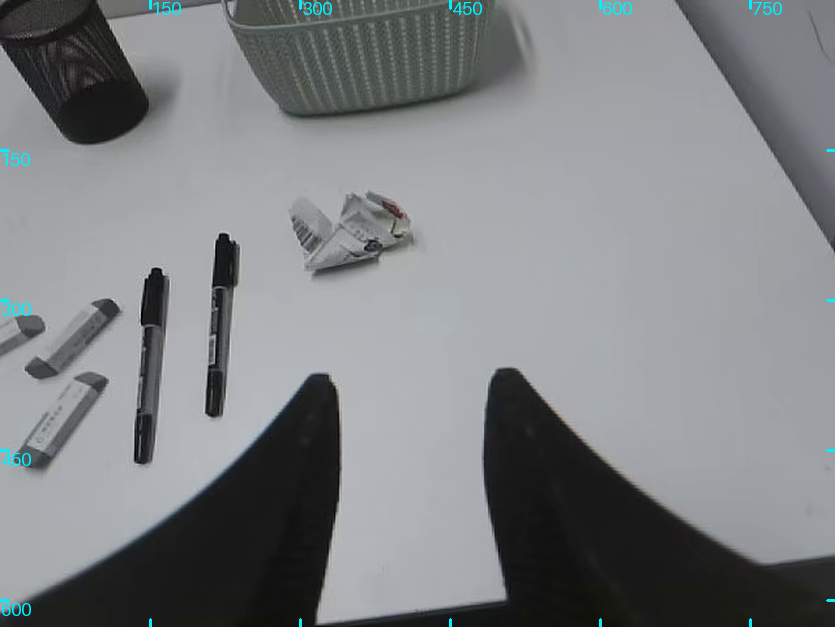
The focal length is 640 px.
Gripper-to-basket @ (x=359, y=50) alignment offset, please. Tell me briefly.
32mm left and 38mm up.

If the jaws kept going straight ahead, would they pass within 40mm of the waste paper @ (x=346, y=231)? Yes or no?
No

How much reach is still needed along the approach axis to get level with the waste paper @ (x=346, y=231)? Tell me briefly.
311mm along the approach axis.

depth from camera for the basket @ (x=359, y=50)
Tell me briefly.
Depth: 470mm.

